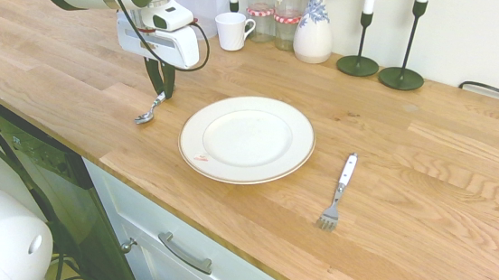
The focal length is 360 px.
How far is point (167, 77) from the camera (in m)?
0.749
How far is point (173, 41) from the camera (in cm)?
67.3
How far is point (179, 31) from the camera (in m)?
0.662
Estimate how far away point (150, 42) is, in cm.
71.2
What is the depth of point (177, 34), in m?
0.655
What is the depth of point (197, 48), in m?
0.694
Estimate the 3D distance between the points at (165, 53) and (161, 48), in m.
0.014
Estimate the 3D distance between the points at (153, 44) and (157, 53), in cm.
1.9
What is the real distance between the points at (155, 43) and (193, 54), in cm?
8.5
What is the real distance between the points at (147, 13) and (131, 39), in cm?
11.7
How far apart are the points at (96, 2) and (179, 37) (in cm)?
14.8
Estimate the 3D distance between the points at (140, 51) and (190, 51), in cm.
13.3
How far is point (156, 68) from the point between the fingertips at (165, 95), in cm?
6.5
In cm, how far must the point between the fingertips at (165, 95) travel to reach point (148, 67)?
7.2
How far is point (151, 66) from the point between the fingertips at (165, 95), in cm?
7.4
